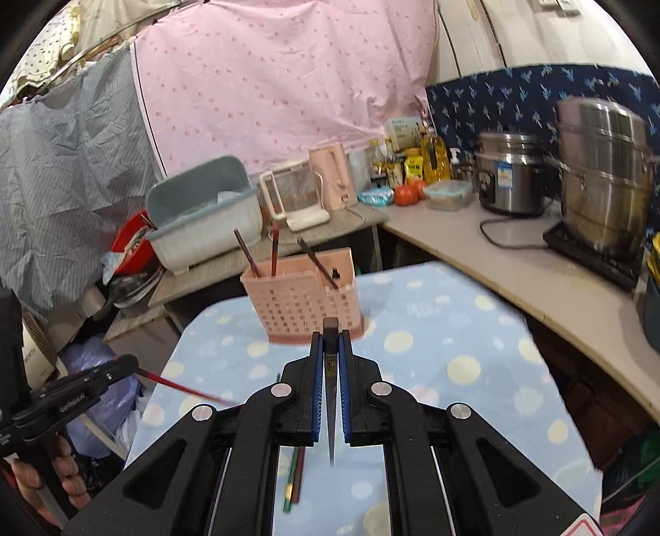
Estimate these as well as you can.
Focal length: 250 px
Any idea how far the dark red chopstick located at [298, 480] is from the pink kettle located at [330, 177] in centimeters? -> about 86.9cm
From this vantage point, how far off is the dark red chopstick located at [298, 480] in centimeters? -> about 23.2cm
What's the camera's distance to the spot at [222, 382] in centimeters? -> about 40.1cm
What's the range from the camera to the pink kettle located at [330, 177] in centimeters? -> about 86.4cm
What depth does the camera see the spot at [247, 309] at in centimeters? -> about 59.7cm
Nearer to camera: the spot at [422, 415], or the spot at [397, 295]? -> the spot at [422, 415]
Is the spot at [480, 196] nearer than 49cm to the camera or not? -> no
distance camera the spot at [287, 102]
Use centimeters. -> about 84.1cm
